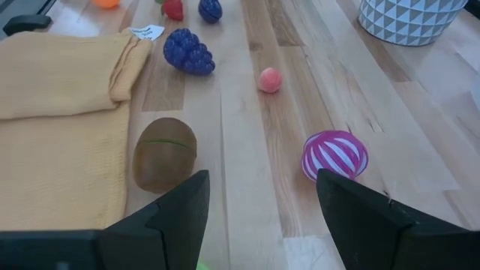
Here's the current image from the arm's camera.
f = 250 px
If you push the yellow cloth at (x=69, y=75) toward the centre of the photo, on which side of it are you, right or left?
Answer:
left
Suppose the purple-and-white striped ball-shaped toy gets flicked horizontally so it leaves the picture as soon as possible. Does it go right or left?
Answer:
right
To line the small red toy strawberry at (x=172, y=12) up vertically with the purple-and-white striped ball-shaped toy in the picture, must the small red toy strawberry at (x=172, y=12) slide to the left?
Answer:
no
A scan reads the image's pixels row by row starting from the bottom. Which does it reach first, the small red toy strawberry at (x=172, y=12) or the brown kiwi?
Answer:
the brown kiwi
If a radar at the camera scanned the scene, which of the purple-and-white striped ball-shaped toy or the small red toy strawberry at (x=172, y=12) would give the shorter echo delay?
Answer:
the purple-and-white striped ball-shaped toy
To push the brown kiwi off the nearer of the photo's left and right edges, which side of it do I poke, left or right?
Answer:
right
